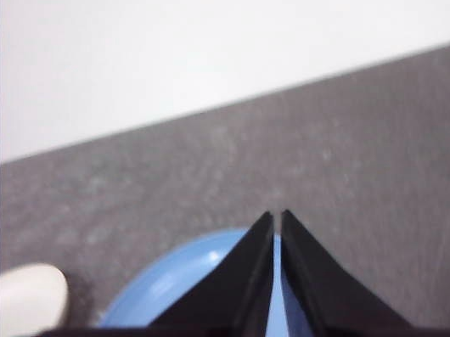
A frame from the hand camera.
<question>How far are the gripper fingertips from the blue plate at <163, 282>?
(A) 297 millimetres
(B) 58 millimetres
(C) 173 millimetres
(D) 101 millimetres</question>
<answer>(A)</answer>
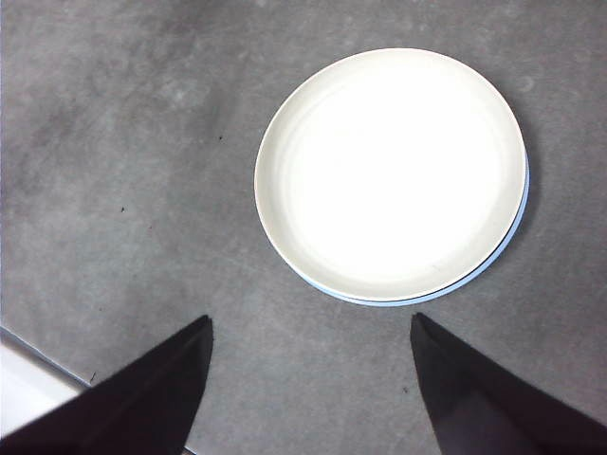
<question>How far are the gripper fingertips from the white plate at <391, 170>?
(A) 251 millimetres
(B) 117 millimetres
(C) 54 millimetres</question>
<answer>(A)</answer>
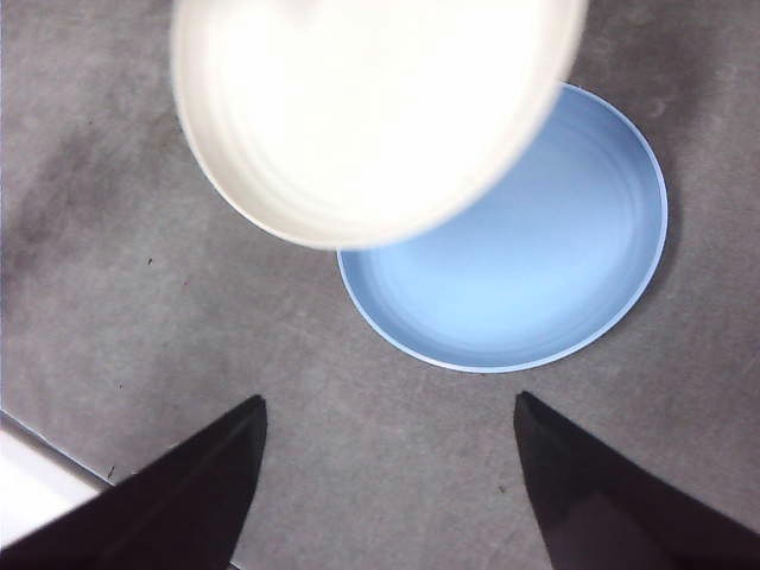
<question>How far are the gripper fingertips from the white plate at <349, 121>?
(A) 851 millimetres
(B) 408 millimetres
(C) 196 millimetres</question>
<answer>(C)</answer>
